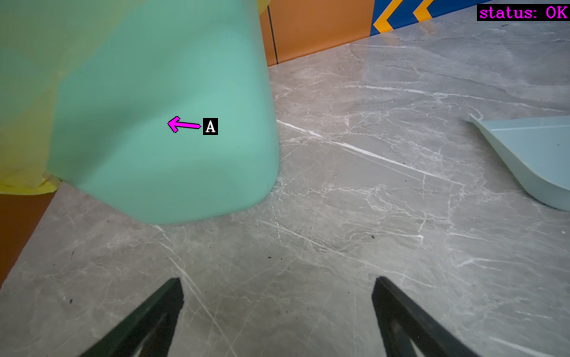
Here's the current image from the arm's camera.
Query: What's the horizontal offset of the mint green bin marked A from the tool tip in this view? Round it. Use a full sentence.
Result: Taken left-right from the claw, the mint green bin marked A is located 6 centimetres left.
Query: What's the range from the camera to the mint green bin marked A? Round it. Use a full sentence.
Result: The mint green bin marked A appears at a camera distance of 11 centimetres.
